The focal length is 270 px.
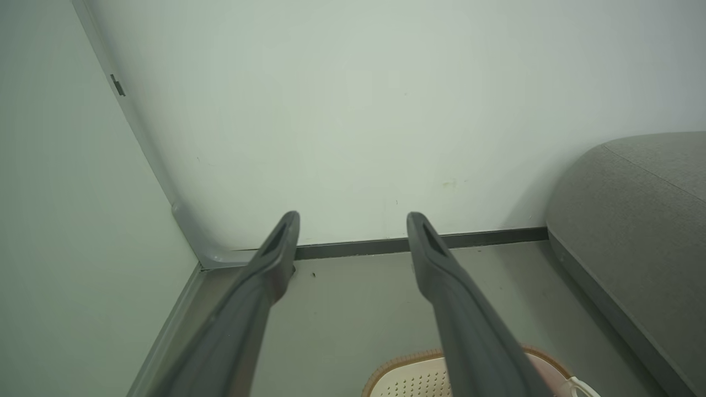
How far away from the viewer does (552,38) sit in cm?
46.7

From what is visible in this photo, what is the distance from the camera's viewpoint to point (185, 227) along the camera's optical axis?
595 millimetres

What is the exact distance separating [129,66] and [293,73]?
0.945 ft

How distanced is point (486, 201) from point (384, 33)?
457 mm

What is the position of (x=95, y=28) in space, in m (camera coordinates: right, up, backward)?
(-0.419, 0.269, -0.409)

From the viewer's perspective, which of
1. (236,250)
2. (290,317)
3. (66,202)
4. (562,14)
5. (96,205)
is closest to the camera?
(66,202)

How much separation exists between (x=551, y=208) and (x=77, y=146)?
0.903 m

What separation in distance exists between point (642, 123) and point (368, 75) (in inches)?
24.47

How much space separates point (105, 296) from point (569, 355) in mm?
812

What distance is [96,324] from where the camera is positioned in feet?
1.241

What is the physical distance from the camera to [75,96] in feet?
1.211

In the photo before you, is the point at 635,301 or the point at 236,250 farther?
the point at 236,250

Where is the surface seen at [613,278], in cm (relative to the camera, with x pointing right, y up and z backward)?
(46.7, -15.3, -46.2)

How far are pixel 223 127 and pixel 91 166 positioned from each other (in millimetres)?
217

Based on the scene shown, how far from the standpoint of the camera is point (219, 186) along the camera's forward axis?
1.987 ft

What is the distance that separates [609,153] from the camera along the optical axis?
1.631 ft

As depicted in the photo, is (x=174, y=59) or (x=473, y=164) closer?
(x=174, y=59)

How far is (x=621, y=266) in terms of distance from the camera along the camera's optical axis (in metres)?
0.446

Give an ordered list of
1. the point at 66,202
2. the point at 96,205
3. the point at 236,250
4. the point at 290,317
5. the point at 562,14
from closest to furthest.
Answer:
1. the point at 66,202
2. the point at 96,205
3. the point at 562,14
4. the point at 290,317
5. the point at 236,250

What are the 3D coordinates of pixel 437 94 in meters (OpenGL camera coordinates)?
(0.163, 0.191, -0.517)

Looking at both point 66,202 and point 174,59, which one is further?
point 174,59

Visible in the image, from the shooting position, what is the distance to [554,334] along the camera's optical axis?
0.524 meters

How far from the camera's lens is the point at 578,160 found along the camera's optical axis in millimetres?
557
